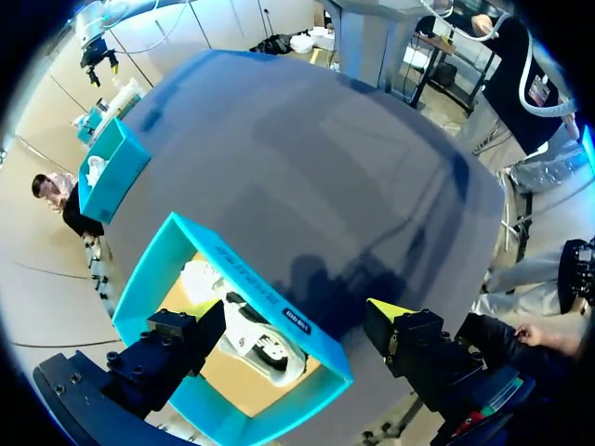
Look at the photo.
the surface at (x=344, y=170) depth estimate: 16.4 in
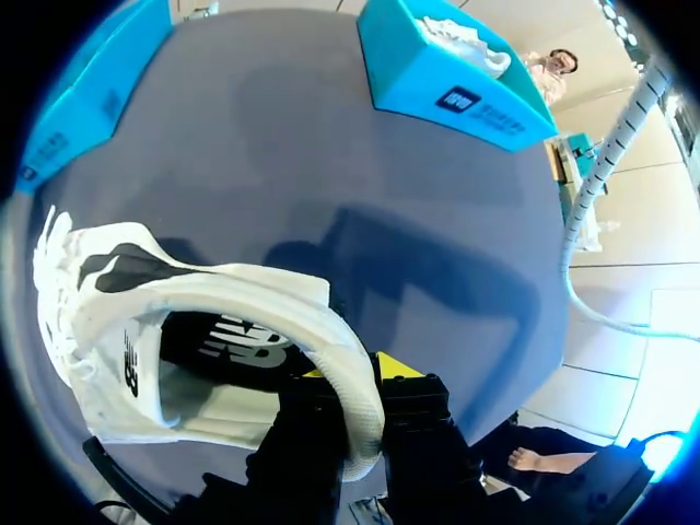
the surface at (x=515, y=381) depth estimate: 16.0 in
